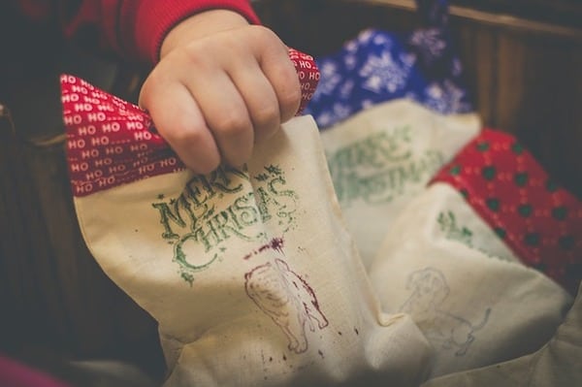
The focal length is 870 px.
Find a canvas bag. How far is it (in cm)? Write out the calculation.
Location: (484, 257)
Edge pixels: (437, 375), (523, 148)
Apparent size = √((523 − 437)² + (375 − 148)²) = 243 px
Real size ≈ 13.0 cm
Depth = focal length × real size / apparent size = 870 × 13.0 / 243 = 46.5 cm
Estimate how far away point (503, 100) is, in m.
0.54
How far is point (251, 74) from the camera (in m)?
0.34
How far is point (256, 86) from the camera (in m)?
0.34
